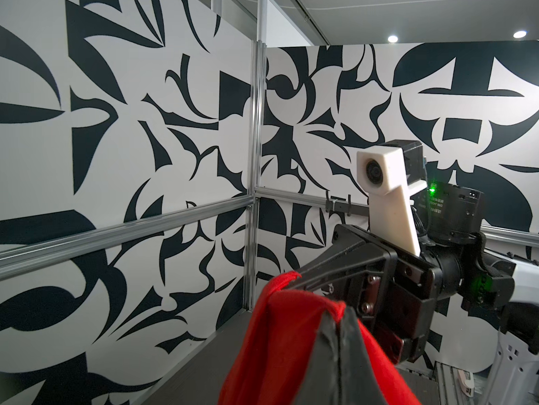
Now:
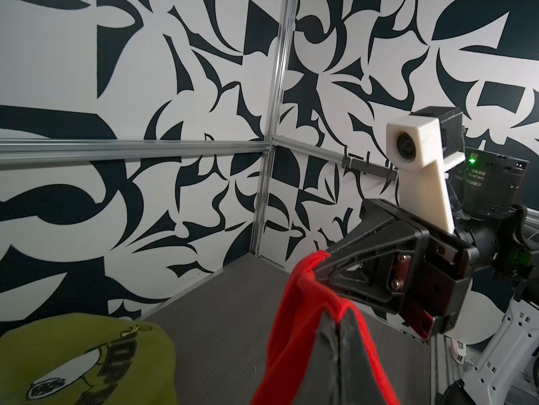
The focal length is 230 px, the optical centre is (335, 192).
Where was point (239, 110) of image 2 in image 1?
[219, 172]
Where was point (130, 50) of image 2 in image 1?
[106, 143]
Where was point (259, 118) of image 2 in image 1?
[239, 174]
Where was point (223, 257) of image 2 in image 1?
[215, 320]
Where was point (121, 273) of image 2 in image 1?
[106, 365]
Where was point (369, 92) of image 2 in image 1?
[342, 138]
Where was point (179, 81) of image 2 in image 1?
[156, 159]
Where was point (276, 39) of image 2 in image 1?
[249, 99]
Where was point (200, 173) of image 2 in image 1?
[184, 240]
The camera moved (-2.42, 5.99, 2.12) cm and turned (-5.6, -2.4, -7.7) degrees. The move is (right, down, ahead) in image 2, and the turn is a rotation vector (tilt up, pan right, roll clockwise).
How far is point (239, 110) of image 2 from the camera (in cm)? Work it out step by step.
Same point in image 1: (219, 172)
Lens distortion: small, but non-square pixels can throw off triangulation
Depth ≈ 73.6 cm
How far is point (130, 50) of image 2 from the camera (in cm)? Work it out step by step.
Same point in image 1: (106, 143)
Lens distortion: small, but non-square pixels can throw off triangulation
Depth ≈ 45.1 cm
